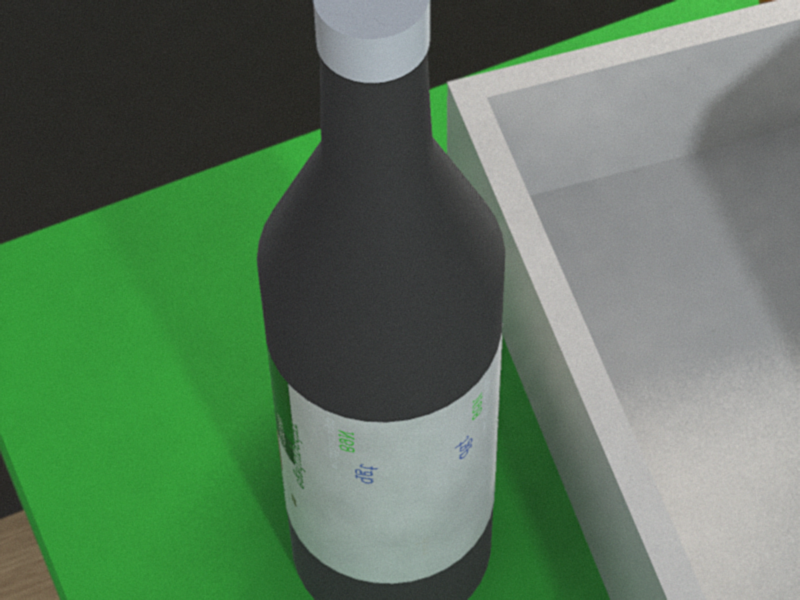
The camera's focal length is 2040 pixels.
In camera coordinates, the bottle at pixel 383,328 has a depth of 23.5 inches.
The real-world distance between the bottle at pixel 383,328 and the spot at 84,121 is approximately 30.5 inches.
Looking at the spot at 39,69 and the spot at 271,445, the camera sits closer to the spot at 271,445.
